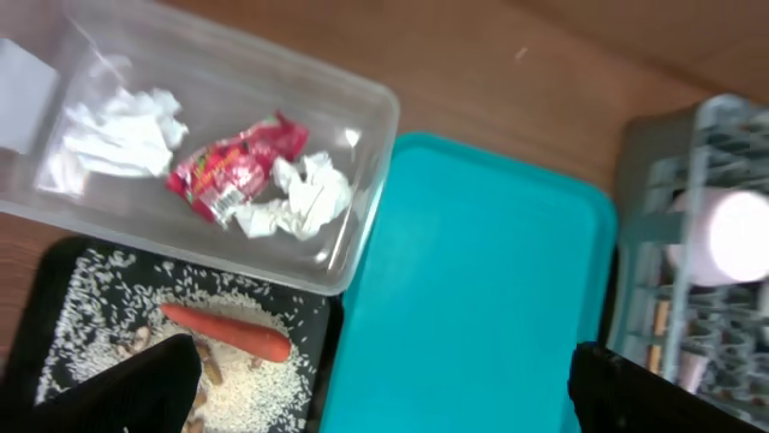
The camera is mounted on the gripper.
Are my fingertips within 300 mm of the teal tray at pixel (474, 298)?
Answer: No.
Is the red wrapper sitting left or right of the fingertips?
Answer: Left.
how far till the fingertips are even with the red wrapper
Answer: 290 mm.
